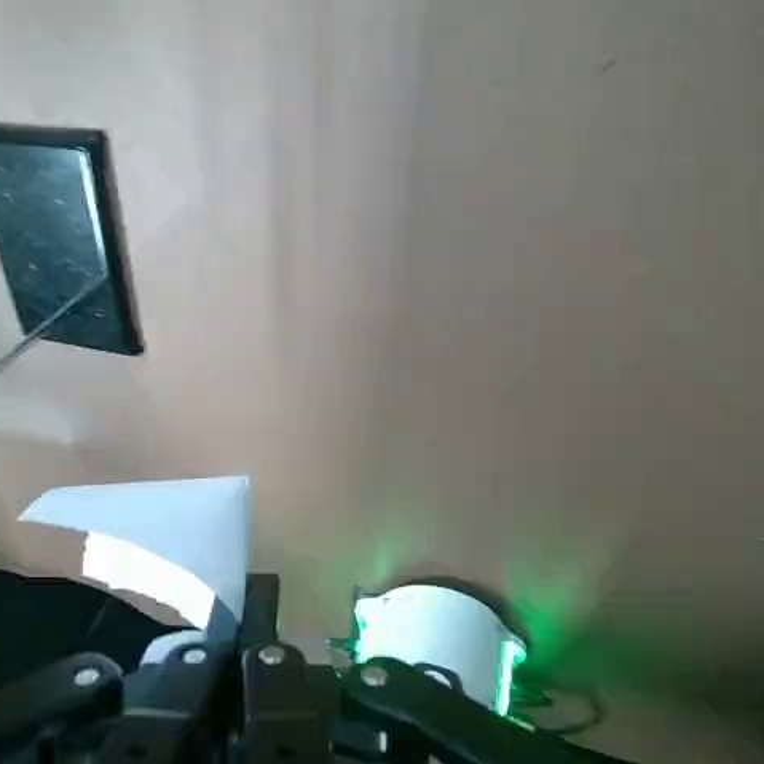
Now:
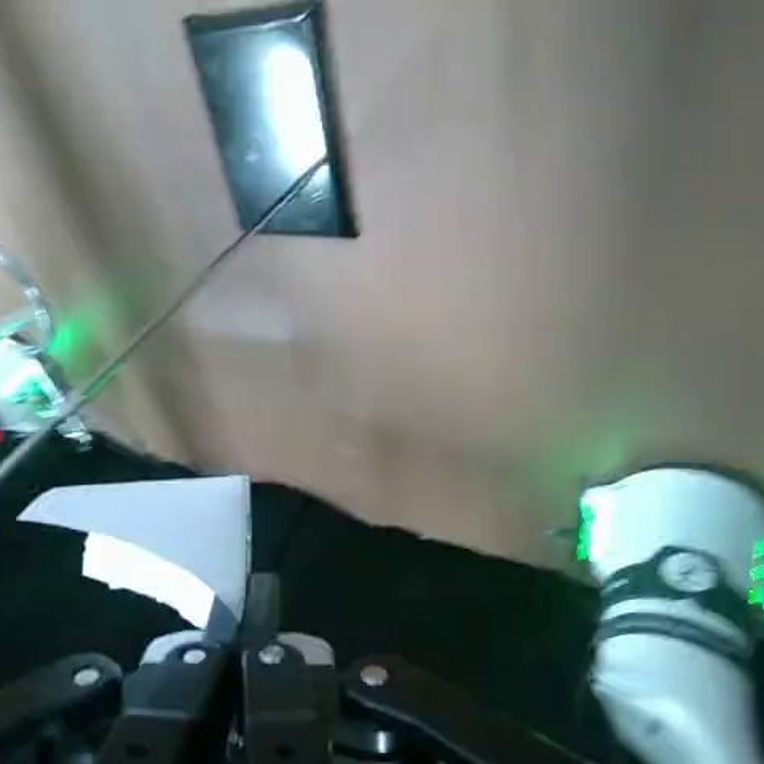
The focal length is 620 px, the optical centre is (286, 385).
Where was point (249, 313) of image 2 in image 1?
[33, 412]
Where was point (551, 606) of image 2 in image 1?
hidden
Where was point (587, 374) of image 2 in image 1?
[353, 498]
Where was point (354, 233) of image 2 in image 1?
[138, 349]
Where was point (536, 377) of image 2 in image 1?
[310, 497]
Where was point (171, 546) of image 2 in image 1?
moved
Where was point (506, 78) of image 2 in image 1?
[273, 236]
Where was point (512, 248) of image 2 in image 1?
[284, 382]
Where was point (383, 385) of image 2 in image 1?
hidden
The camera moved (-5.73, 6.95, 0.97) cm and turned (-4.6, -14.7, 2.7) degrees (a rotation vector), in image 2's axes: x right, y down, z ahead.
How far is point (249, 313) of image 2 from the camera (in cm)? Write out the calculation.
In image 1: (33, 412)
Lens distortion: small
Without the rotation = (33, 412) rotated by (4.6, 14.7, -2.7) degrees = (205, 369)
Parallax in y = 369 - 313 = 56 px
Pixels from centre = 369 - 385 = -16 px
Depth = (focal length · move down - pixels from centre · move ahead) / parallax = (620 · 6.95 - (-16) · 0.97) / 56 = (4309 - (-15.52)) / 56 = 4324.52 / 56 = 77.2 cm
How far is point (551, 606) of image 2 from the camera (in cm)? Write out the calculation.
In image 1: hidden, so can't triangulate
Estimated depth ≈ 78.8 cm
